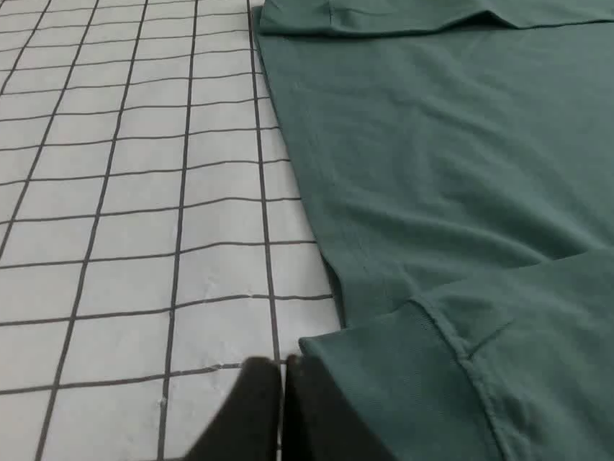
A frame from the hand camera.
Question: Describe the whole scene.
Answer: A dark green cloth lies over a white surface marked with a grid of dark lines. The cloth covers the right side of the view and is folded over at the near end and at the far edge. The dark tips of a gripper show at the bottom edge.

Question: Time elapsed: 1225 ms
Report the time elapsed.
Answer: 1225 ms

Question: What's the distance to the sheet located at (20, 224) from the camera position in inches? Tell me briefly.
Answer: Relative to the camera, the sheet located at (20, 224) sits at a depth of 14.0 inches.

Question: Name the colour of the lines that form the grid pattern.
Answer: The grid lines are black.

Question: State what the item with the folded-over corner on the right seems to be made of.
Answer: Fabric, perhaps cotton or linen

